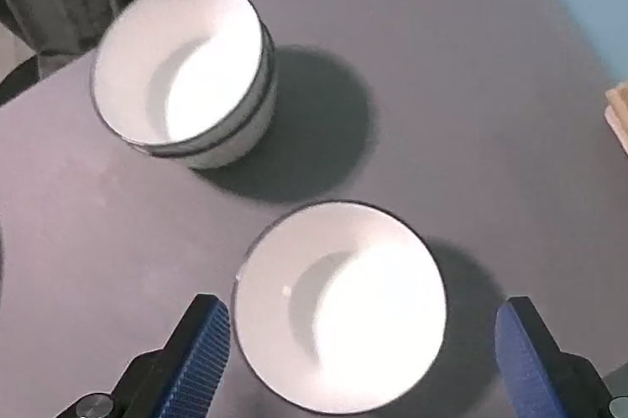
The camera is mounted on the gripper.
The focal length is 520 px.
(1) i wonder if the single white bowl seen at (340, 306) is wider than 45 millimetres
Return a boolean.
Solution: true
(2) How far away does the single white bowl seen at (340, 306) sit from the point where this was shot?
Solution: around 303 millimetres
